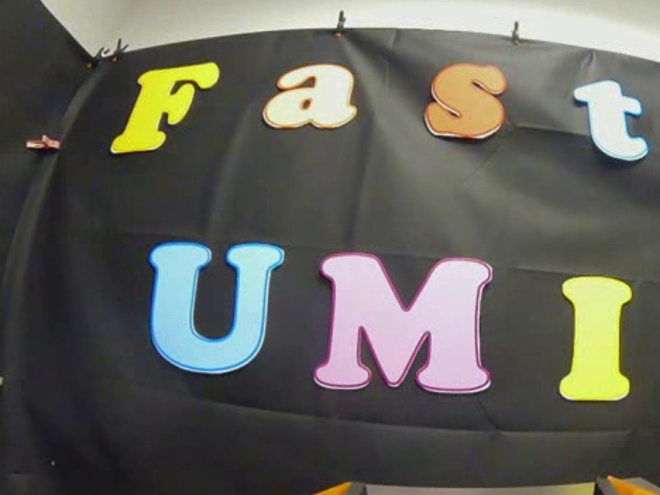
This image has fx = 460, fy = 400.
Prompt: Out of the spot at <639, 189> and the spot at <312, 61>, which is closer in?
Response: The spot at <639, 189>, I think.

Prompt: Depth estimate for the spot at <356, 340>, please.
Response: Close to 88.6 centimeters.

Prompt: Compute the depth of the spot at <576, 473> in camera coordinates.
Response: I'd estimate 69.4 centimeters.

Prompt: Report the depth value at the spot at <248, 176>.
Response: Maybe 106.9 centimeters.

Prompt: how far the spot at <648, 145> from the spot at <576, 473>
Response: 89.8 centimeters or so.

